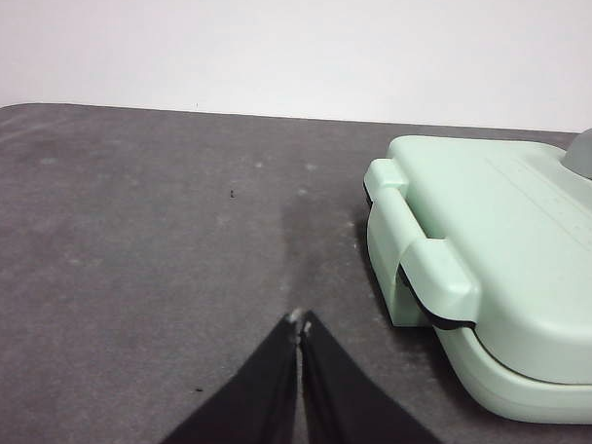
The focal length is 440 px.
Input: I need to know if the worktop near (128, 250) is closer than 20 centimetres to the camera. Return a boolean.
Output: false
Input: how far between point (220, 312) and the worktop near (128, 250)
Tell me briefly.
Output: Estimated: 10.7 centimetres.
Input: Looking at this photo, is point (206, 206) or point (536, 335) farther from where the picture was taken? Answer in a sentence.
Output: I'd go with point (206, 206).
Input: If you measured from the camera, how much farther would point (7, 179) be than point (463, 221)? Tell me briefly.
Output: Just about 18.5 centimetres.
